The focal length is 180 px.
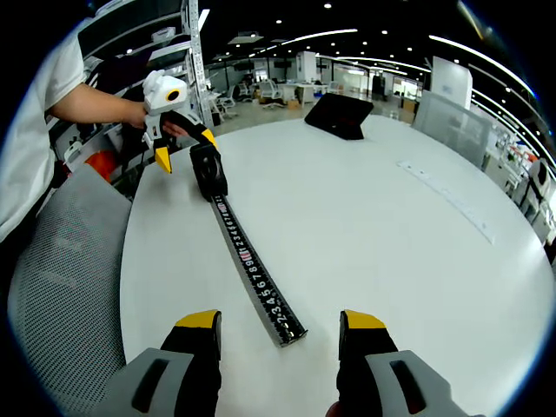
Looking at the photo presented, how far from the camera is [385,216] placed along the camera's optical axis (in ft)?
0.787

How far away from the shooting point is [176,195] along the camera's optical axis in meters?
0.312

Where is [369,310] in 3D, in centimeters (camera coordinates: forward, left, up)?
(15.2, -8.9, -9.0)

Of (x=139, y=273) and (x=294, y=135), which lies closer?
(x=139, y=273)

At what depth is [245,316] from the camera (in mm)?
157

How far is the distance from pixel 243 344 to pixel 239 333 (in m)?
0.012

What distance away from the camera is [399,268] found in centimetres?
18.0

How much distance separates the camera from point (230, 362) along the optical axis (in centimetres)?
12.4

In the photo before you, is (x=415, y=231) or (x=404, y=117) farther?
(x=404, y=117)

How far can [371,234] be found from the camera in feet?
0.716

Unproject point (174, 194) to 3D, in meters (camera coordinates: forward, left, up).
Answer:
(0.318, 0.209, 0.052)

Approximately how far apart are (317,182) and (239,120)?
3464 millimetres

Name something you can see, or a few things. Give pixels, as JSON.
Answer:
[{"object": "grey mesh chair", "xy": [61, 252]}]

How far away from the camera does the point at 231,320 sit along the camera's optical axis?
15.4 centimetres

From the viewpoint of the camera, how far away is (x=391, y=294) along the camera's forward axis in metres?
0.160

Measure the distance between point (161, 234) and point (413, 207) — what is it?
40.8 centimetres

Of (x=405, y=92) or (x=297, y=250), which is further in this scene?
(x=405, y=92)

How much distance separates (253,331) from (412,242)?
22.5 cm
